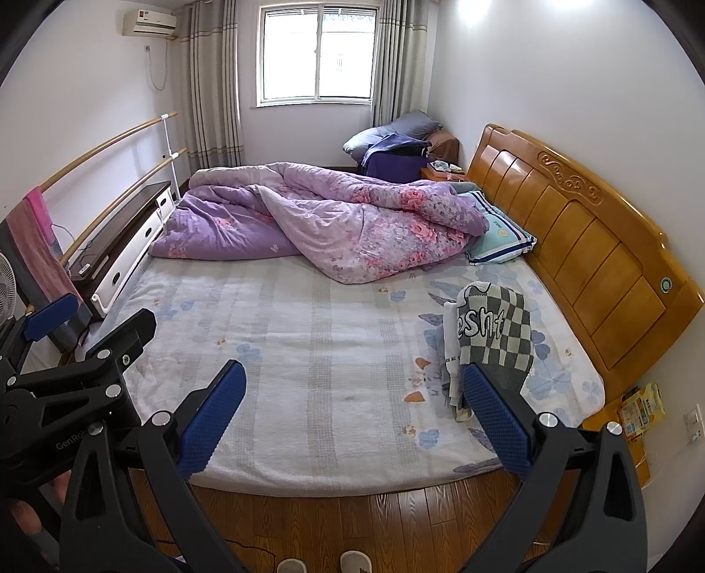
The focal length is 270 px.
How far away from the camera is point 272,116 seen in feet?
8.79

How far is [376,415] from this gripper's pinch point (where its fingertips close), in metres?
0.64

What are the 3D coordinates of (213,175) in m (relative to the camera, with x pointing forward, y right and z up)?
(1.424, -0.858, 0.694)

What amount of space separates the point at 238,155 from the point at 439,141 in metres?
2.33

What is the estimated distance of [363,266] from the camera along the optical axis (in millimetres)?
1054

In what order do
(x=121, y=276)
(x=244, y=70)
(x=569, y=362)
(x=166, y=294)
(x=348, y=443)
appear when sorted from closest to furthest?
1. (x=348, y=443)
2. (x=569, y=362)
3. (x=166, y=294)
4. (x=121, y=276)
5. (x=244, y=70)

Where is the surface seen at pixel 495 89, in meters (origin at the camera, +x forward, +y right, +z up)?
(1.407, 1.063, 1.466)

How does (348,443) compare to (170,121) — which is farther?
(170,121)

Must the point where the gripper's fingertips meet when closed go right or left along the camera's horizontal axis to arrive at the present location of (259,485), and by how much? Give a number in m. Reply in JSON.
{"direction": "left", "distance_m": 0.238}

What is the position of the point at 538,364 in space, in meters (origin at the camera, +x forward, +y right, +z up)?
(0.794, 0.676, -0.280)

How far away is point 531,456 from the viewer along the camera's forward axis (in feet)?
0.22

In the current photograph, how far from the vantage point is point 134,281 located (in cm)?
96.4

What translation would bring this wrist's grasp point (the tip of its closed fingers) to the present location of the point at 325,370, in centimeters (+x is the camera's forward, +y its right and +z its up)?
(65.2, -8.2, -21.2)

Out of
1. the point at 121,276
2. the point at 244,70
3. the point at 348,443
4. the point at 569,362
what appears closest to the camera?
the point at 348,443

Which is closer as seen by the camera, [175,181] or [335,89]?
[175,181]

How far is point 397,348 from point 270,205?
0.84 metres

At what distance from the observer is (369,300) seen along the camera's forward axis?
1.00m

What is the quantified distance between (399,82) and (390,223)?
2.49 metres

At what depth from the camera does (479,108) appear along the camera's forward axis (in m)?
1.69

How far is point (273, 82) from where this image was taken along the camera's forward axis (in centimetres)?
250.0

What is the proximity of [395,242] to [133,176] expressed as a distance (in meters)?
2.62

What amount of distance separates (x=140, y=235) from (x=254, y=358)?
6.039 ft

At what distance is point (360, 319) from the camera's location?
935 millimetres

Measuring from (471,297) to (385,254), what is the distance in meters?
0.44

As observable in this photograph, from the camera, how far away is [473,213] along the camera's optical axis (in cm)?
108.0

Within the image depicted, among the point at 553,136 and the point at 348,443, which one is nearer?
the point at 348,443

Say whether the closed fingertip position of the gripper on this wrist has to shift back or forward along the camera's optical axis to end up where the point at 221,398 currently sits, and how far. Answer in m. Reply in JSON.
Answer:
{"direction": "back", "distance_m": 0.031}
